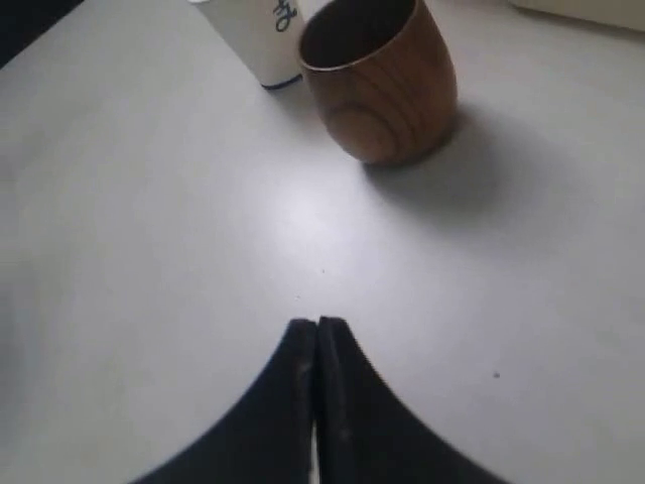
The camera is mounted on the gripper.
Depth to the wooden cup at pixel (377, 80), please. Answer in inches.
9.0 in
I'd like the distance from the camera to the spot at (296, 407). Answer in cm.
7.9 cm
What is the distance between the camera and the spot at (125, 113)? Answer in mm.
485 mm
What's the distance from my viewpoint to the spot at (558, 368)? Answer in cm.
18.9 cm
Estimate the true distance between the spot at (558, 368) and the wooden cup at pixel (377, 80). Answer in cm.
14.1 cm
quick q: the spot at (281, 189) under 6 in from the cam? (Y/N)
N
